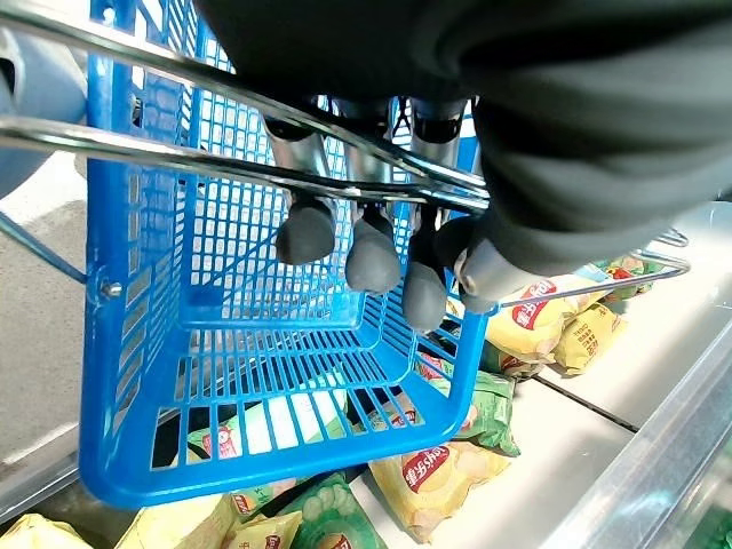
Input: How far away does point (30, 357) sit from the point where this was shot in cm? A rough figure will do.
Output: 64 centimetres.
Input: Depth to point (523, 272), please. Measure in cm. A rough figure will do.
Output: Close to 9 centimetres.
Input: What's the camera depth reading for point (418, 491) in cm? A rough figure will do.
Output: Close to 59 centimetres.
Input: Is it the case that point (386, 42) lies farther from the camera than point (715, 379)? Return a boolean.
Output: false
